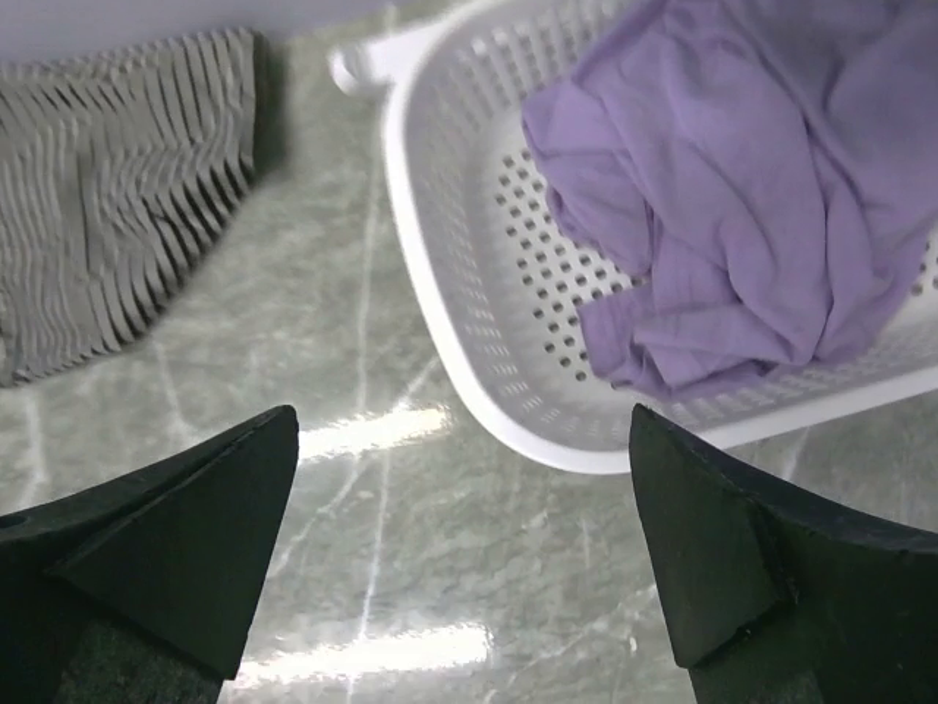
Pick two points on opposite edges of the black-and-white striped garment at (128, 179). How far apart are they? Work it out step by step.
Real span ≈ 19.3 cm
Edge pixels: (128, 50), (128, 342)
Span in pixels = 342 − 50 = 292 px
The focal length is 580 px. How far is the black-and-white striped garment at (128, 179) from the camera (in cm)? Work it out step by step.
Distance = focal length × real span / span in pixels = 580 × 19.3 / 292 = 38.3 cm
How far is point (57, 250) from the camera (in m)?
0.39
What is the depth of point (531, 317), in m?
0.34
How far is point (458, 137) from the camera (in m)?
0.32
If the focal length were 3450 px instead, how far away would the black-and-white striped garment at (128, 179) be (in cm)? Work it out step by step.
Distance = focal length × real span / span in pixels = 3450 × 19.3 / 292 = 228.0 cm
